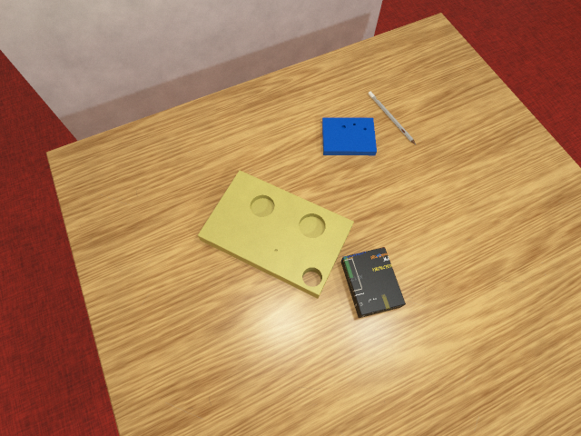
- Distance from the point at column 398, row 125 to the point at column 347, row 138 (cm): 9.9 centimetres
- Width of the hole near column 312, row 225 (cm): 4.0 centimetres
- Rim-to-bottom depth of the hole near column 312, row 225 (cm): 1.2 centimetres
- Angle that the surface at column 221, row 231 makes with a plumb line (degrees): 90°
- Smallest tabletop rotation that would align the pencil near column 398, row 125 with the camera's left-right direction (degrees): 58°
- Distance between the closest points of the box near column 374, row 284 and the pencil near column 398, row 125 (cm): 20.9 centimetres
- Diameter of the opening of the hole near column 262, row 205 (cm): 3.8 centimetres
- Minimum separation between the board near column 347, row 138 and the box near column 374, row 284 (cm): 17.4 centimetres
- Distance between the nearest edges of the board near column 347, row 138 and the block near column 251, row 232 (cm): 10.0 centimetres
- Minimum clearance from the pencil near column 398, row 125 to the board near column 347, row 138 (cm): 3.0 centimetres
